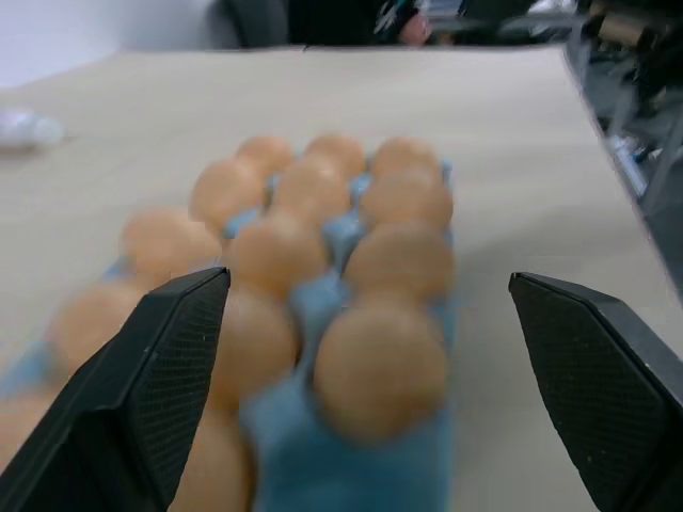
Pick the nearer of the spot at pixel x=376, y=354 and the spot at pixel x=647, y=485. -> the spot at pixel x=647, y=485
What's the distance to the spot at pixel x=233, y=222 from the camera position? -> about 0.205 meters
i need the depth for the spot at pixel x=345, y=150 -> about 0.252 meters
Distance from camera to the spot at pixel x=76, y=349 minus distance to the spot at pixel x=300, y=466: what is it? -> about 0.030 meters
dist the spot at pixel x=265, y=265 to the spot at pixel x=647, y=485? -> about 0.129 meters
Checking: how far is the spot at pixel x=265, y=265 from my camera right now? -> about 0.162 meters
